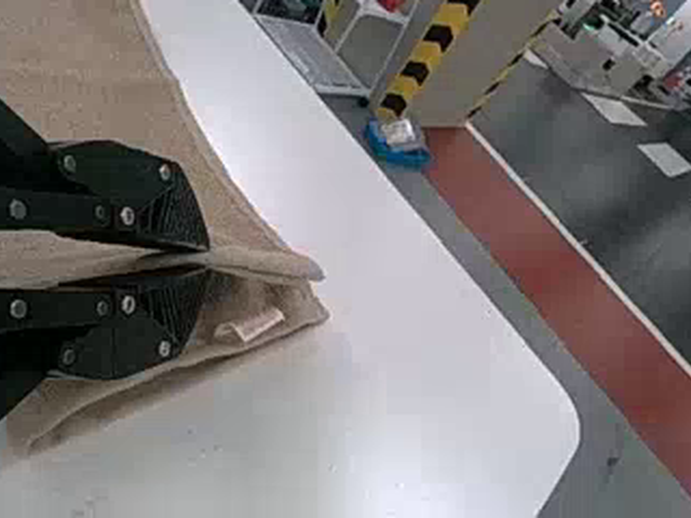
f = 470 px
Any idea how far the small pale tag at 255,324 is from pixel 324,44? A rough figure will do.
=> 8 ft
is the camera less than 2 ft away from pixel 260,290
(Y/N)
=> Y
What depth does the camera see pixel 579,119 at? A rough figure will do.
=> 16 ft
Tell me which of the small pale tag at 255,324 and pixel 409,29 is more distant from the lens.
=> pixel 409,29
Which of pixel 523,160 and pixel 324,44 is at the greater distance from the camera?
=> pixel 523,160
What distance separates pixel 402,117 from the camera? A rough figure will do.
=> 8 ft
